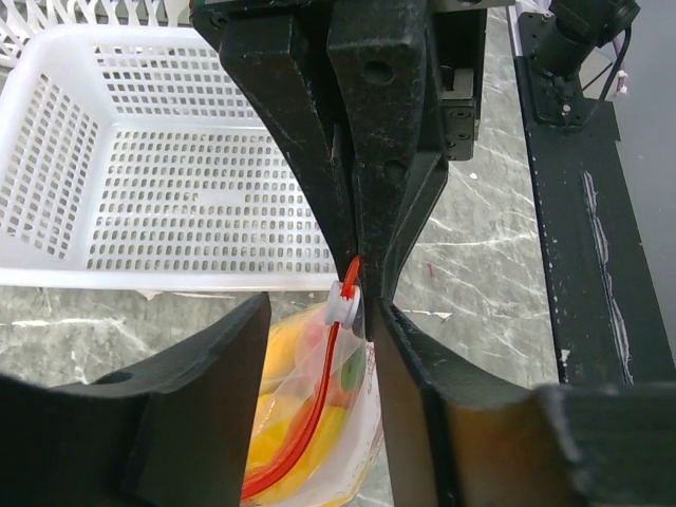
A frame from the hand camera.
From where this photo was taken, how far away is the spot at (270, 172)?
1: 238 mm
2: 60 mm
3: 119 mm
4: 475 mm
-> 4
From where this photo was taken, how far away is the spot at (54, 298)?
1: 219 mm
2: 401 mm
-> 2
From where this photo was taken, how far away is the spot at (195, 394)?
1: 77 mm
2: 148 mm
-> 1
From where this photo was taken, how far away is the spot at (392, 267)?
1: 159 mm
2: 75 mm
-> 1
From where this photo was taken, how far away is the spot at (211, 92)?
1: 462 mm
2: 1015 mm
-> 1
From where this photo was taken, how far away is the spot at (250, 402)?
1: 224 mm
2: 123 mm
3: 37 mm
4: 67 mm
-> 2
Quick check: how far is the spot at (195, 394) from the spot at (54, 298)?
1: 100 mm
2: 410 mm
3: 202 mm
4: 831 mm
-> 2
